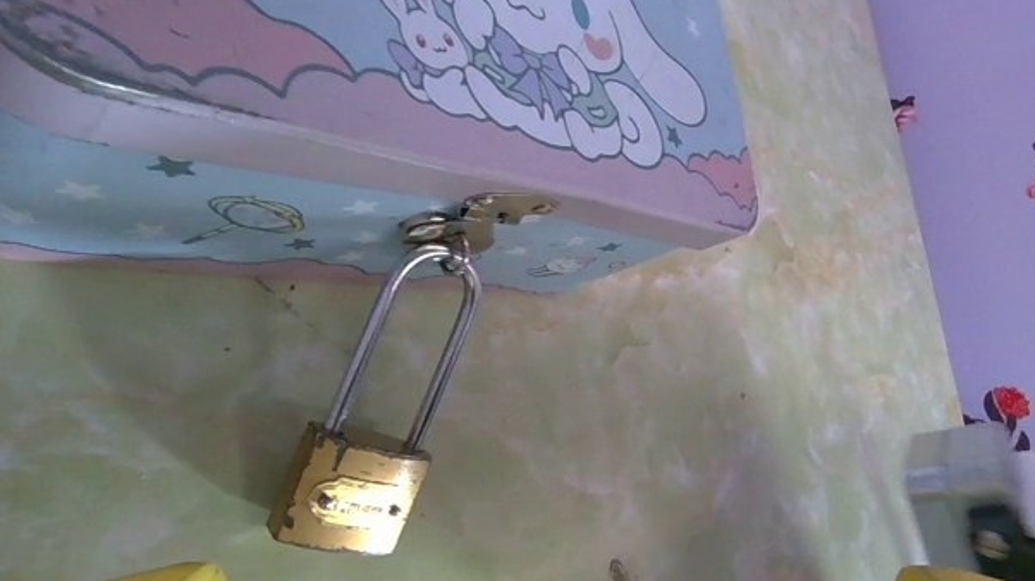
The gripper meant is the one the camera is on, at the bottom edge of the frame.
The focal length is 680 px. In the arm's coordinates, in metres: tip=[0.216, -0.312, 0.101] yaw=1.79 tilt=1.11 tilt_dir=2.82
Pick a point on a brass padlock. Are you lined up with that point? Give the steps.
Brass padlock: pixel (353, 483)
Going straight down, the gripper lands at: (286, 569)
Error right in the image ≈ 0.003 m
Error up in the image ≈ 0.019 m
Image right, in the arm's axes = (cos(yaw), sin(yaw)) = (cos(1.79), sin(1.79)) = (-0.217, 0.976)
Image up, in the arm's axes = (-sin(yaw), cos(yaw)) = (-0.976, -0.217)
Move = error right * image right + error up * image up = 0.003 * (-0.217, 0.976) + 0.019 * (-0.976, -0.217) = (-0.019, -0.001) m
New position = tip + move = (0.216, -0.312) + (-0.019, -0.001) = (0.197, -0.313) m
Distance to move = sqrt((-0.019)^2 + (-0.001)^2) = 0.019 m
Lined up (within 0.02 m)? 0.019 < 0.02, so yes
